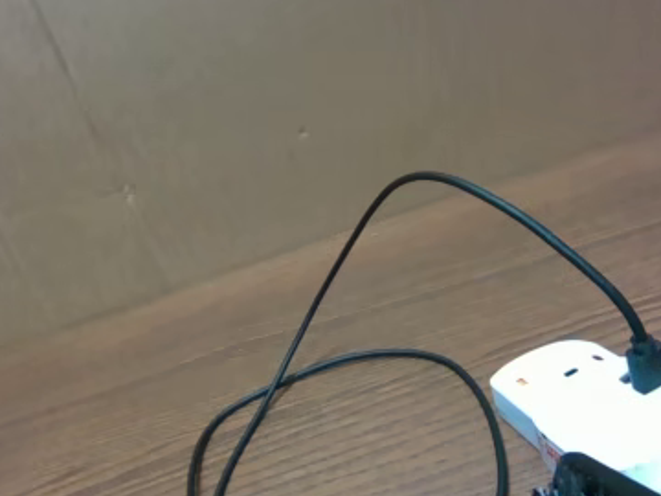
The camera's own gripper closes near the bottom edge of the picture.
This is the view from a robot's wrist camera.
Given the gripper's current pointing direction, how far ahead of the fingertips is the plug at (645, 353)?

13.2 centimetres

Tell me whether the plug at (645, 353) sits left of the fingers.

no

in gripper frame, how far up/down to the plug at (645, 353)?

down 6.2 centimetres

